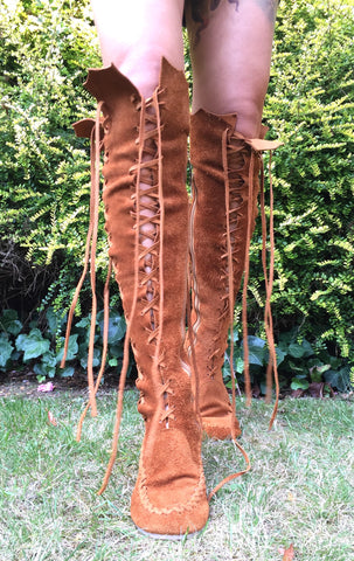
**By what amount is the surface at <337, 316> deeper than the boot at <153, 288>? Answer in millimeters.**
415

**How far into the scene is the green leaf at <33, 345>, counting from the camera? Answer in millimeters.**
1215

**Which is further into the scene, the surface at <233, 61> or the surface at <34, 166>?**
surface at <34, 166>

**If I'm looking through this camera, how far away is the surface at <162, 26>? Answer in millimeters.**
698

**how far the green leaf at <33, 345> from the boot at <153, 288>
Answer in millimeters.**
557

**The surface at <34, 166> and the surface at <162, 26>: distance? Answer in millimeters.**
515

